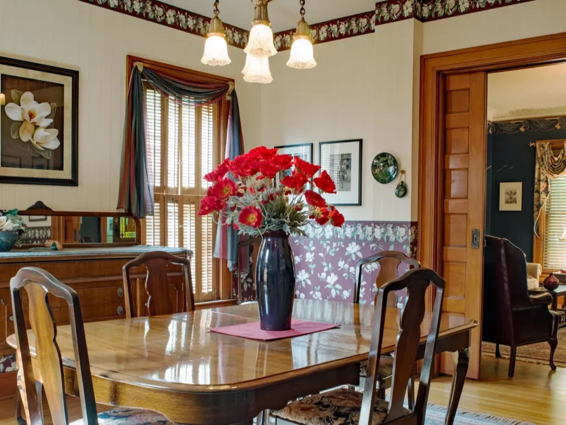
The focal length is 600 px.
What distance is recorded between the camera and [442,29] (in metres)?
4.42

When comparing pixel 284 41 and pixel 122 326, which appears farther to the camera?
pixel 284 41

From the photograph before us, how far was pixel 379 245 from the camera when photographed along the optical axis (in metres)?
4.70

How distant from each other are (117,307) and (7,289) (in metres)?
0.71

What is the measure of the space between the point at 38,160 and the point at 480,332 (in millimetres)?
3364

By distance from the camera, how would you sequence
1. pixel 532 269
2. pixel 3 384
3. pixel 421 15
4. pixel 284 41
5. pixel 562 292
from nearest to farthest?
pixel 3 384, pixel 421 15, pixel 284 41, pixel 562 292, pixel 532 269

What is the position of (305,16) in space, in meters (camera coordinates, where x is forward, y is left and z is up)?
(5.08, -0.19, 1.67)

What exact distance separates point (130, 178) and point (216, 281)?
130 cm

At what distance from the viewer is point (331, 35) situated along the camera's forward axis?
17.0 ft

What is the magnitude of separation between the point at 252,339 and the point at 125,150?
2.75m

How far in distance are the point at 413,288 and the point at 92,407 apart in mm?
1022

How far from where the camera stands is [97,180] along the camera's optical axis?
4.45 m

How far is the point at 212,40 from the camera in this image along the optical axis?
273 cm

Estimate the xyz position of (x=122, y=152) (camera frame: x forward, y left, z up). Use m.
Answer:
(4.55, 1.19, 0.45)

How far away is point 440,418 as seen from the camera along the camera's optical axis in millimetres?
3466

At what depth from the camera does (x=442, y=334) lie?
232 centimetres

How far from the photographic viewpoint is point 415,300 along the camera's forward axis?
196 cm

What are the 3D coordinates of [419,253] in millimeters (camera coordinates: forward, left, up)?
(4519, -1046, -314)

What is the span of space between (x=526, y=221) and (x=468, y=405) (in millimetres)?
5672

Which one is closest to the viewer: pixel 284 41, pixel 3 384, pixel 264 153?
pixel 264 153

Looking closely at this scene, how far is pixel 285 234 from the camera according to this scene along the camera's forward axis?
2.28 meters

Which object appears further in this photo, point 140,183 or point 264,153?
point 140,183

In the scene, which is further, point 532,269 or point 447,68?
point 532,269
